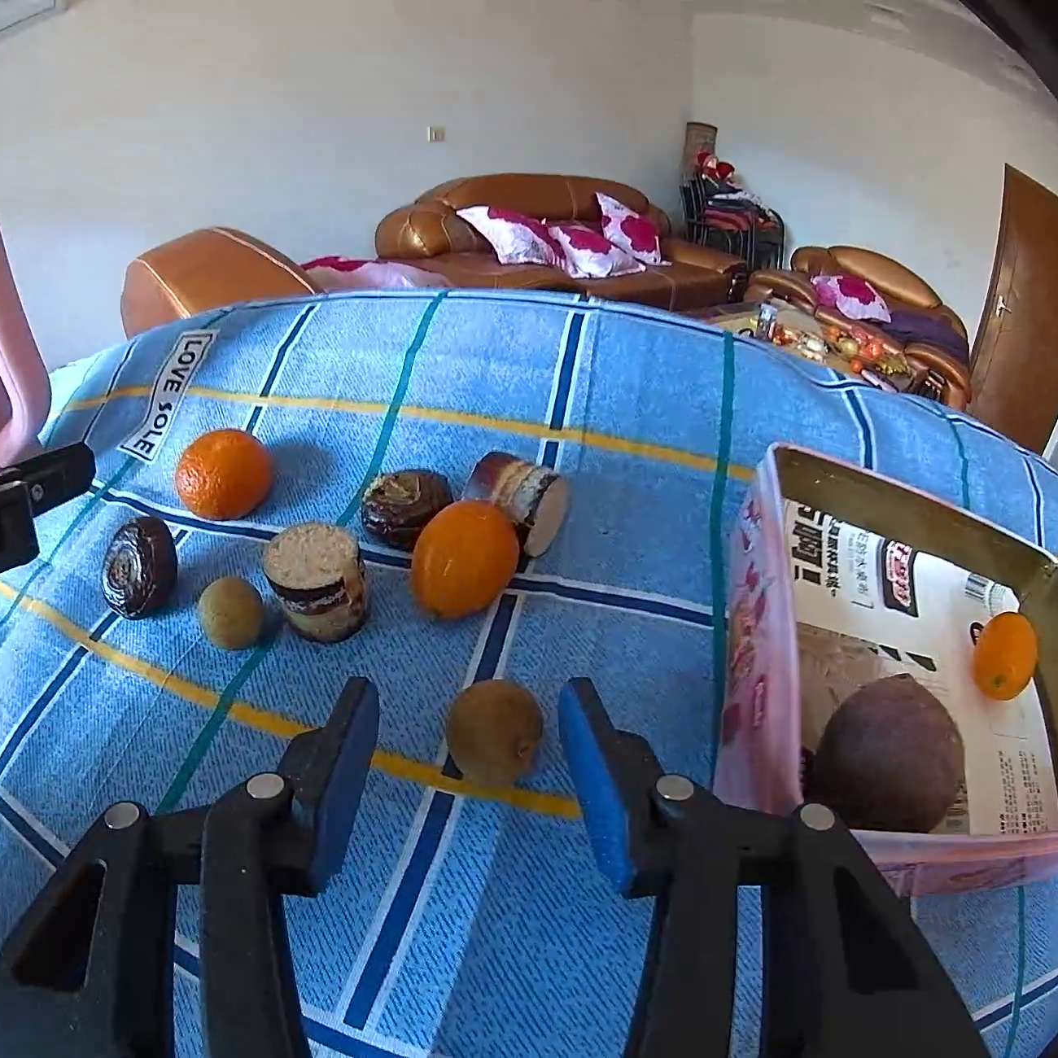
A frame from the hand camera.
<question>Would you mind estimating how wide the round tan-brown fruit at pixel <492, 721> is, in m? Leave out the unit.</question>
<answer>0.025</answer>
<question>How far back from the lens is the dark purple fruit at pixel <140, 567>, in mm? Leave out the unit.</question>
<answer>166</answer>
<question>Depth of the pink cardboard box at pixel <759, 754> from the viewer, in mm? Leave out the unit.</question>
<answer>98</answer>
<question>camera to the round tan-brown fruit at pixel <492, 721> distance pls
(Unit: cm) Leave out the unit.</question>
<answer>11.9</answer>
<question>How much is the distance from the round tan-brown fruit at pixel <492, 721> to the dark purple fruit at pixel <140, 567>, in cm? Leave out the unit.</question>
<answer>14.7</answer>
